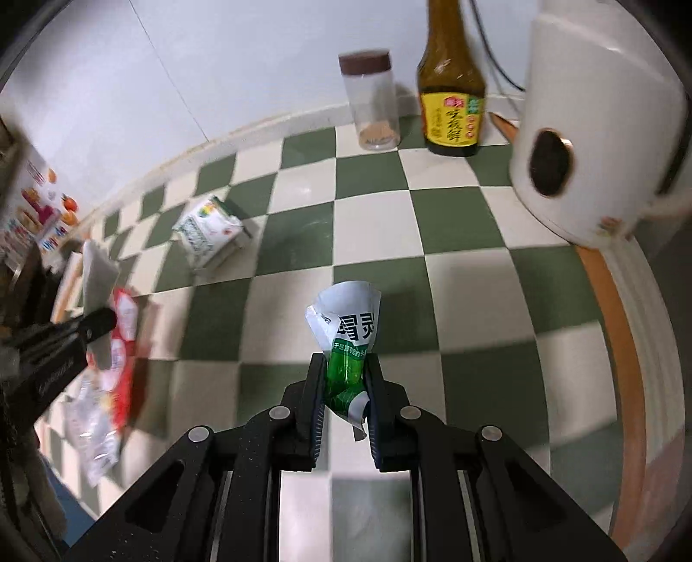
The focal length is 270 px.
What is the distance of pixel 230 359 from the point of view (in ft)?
0.616

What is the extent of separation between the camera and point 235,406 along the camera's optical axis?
16.9cm

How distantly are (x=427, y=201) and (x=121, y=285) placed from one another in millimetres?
377

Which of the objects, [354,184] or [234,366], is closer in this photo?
[234,366]

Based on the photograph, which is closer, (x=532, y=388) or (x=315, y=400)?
(x=315, y=400)

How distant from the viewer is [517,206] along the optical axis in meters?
0.205

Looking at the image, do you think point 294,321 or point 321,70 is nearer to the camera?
point 294,321

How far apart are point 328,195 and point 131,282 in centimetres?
26.5

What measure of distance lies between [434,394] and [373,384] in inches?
3.23

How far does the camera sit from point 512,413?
0.135 meters

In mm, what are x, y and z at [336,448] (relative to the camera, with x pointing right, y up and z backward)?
(-6, -96, -146)

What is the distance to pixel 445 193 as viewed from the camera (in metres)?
0.226

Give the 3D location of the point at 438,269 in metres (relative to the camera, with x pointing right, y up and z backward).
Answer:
(0.070, 0.019, -0.194)

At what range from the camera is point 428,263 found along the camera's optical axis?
0.198m

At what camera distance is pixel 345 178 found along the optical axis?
9.88 inches

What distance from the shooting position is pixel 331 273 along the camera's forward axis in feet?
0.684

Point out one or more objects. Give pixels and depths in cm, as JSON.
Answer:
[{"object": "green-and-white wrapper", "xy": [346, 333], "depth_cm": 11.5}]

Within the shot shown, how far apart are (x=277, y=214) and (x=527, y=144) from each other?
0.247 metres
